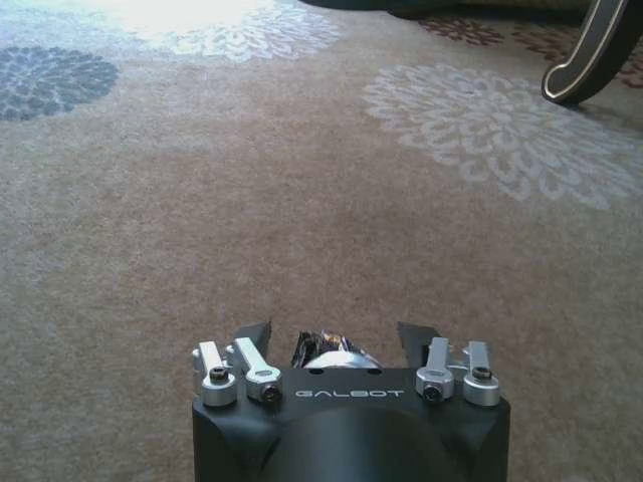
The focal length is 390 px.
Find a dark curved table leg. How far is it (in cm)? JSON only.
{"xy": [613, 27], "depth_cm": 57.2}
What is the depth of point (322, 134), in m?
0.510
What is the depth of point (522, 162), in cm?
51.5
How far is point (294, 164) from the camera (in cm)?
45.4
